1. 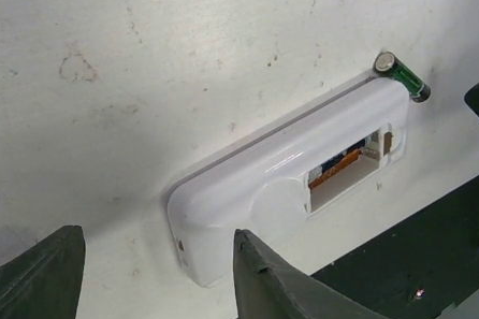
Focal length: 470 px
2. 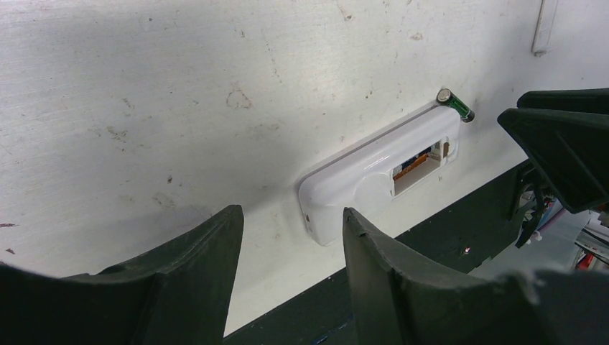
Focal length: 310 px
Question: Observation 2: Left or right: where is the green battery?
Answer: Right.

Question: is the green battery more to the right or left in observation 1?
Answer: Right.

